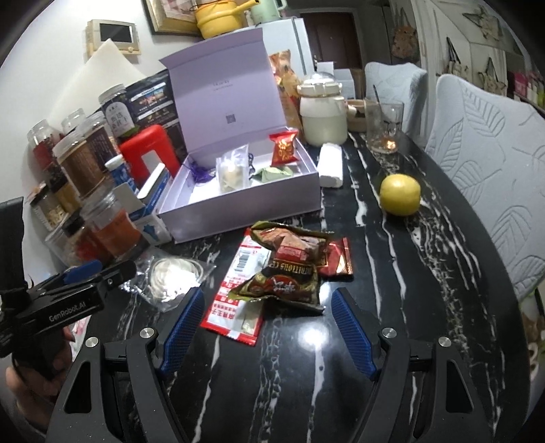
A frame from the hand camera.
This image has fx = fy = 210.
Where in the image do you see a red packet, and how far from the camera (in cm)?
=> (x=283, y=147), 34 centimetres
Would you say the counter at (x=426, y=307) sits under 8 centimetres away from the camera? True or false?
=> False
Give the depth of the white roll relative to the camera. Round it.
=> Maybe 32 centimetres.
